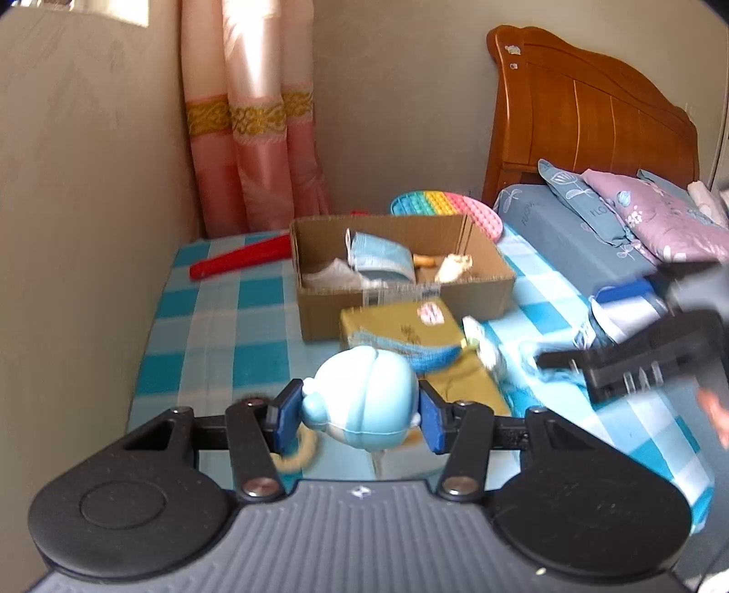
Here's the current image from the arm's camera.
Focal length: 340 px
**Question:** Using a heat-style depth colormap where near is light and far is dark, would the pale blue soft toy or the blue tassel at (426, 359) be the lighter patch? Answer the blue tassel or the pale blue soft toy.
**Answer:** the pale blue soft toy

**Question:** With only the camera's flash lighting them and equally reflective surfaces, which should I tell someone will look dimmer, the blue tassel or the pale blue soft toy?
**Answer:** the blue tassel

